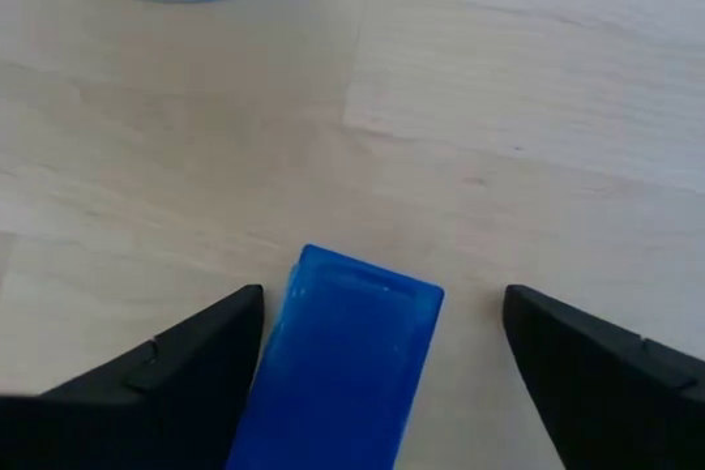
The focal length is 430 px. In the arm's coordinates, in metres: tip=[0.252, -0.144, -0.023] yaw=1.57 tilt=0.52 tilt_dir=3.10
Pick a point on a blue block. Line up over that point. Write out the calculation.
Blue block: pixel (341, 359)
Where the gripper would land: (390, 304)
Offset right in the image ≈ -0.013 m
Offset up in the image ≈ -0.011 m
Image right, in the arm's axes = (cos(yaw), sin(yaw)) = (cos(1.57), sin(1.57)) = (0.001, 1.000)
Image up, in the arm's axes = (-sin(yaw), cos(yaw)) = (-1.000, 0.001)
Move = offset right · image right + offset up · image up = -0.013 · (0.001, 1.000) + (-0.011) · (-1.000, 0.001) = (0.011, -0.013) m
Goal = tip + move = (0.252, -0.144) + (0.011, -0.013) = (0.263, -0.157) m
Distance to move = √(0.011² + (-0.013)²) = 0.017 m
Lined up already (within 0.02 m)? 0.017 < 0.02, so yes
